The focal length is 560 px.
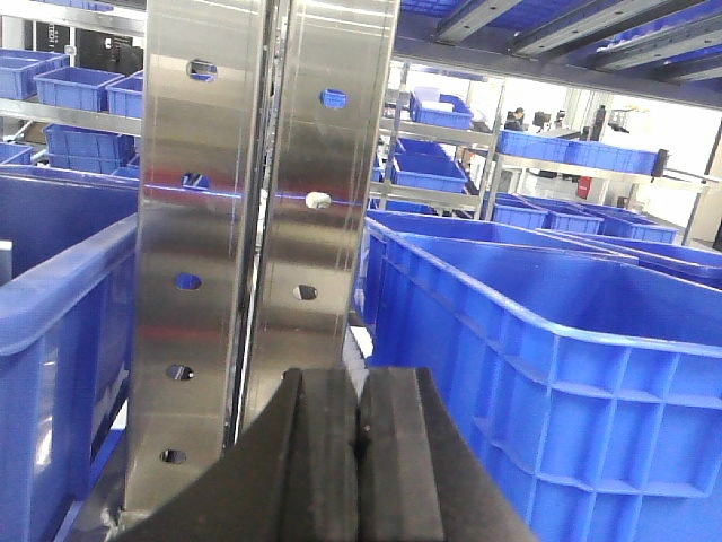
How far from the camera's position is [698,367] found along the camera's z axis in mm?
288

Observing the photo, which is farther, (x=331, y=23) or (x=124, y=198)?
(x=124, y=198)

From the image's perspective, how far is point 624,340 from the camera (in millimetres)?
279

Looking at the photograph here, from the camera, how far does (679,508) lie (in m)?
0.306

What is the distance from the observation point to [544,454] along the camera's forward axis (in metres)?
0.295

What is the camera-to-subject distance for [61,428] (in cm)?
28.4

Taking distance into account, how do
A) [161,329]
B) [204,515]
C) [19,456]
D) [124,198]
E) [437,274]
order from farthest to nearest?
[124,198]
[437,274]
[161,329]
[19,456]
[204,515]

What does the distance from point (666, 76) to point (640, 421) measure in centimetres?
93.2

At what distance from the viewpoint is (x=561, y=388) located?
11.17 inches

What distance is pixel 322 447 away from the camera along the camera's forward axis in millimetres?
88

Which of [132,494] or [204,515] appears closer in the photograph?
[204,515]

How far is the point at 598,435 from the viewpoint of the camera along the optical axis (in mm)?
292

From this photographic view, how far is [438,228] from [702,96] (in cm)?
54.1

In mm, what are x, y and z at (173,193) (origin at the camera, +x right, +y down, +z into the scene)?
(-81, -25, 260)

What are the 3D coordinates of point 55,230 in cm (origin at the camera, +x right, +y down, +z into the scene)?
(-31.7, -1.7, 61.1)

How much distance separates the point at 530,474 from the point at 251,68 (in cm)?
24.7

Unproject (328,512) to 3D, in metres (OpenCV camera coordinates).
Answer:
(-0.003, 0.035, 0.076)

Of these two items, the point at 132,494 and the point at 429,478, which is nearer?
the point at 429,478

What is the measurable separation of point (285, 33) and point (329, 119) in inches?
1.66

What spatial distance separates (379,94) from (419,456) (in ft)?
0.684

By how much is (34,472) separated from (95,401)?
0.239 feet

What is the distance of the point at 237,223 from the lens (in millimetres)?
267

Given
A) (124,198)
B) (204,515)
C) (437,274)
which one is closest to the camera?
(204,515)
